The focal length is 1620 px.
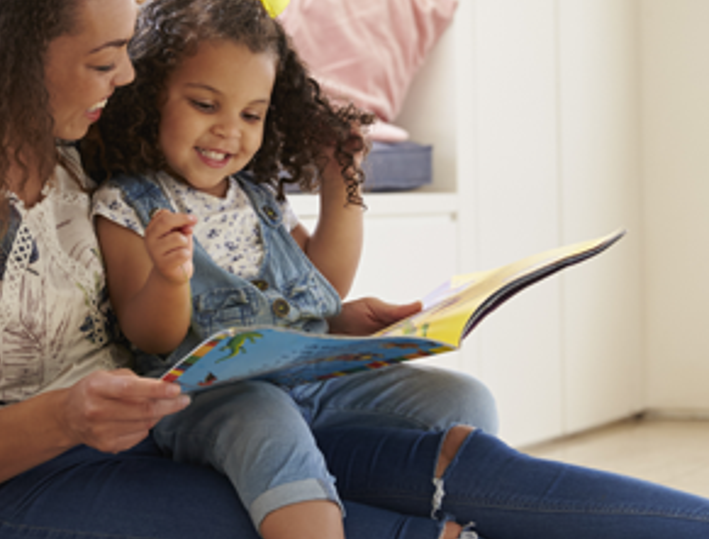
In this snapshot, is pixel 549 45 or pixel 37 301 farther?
pixel 549 45

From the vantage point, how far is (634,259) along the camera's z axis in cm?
349

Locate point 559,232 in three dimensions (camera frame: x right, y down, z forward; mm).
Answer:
(400, -71, 3218)

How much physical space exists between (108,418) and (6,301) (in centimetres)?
21

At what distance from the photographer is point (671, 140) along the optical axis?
137 inches

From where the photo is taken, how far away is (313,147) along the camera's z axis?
5.66ft

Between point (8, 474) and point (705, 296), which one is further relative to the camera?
point (705, 296)

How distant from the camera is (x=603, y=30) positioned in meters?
3.38

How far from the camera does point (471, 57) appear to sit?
2916 millimetres

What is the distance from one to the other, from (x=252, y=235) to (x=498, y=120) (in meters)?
1.42

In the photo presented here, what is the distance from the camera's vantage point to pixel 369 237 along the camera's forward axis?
2.59 m

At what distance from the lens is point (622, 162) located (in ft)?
11.3

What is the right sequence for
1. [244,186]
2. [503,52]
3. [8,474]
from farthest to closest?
[503,52]
[244,186]
[8,474]

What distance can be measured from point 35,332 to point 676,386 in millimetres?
2220

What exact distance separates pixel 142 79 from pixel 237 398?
352 millimetres

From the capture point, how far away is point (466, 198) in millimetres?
2881

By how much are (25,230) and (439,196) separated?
1.37m

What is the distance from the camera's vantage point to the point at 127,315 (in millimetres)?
1536

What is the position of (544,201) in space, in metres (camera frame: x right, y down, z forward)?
(0.36, -0.13, 3.16)

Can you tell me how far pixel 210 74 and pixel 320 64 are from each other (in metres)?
1.17

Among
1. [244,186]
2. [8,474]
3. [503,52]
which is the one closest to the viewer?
[8,474]

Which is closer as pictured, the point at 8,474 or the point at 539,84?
the point at 8,474

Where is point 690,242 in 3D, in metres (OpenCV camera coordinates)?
(0.70, -0.05, 3.46)
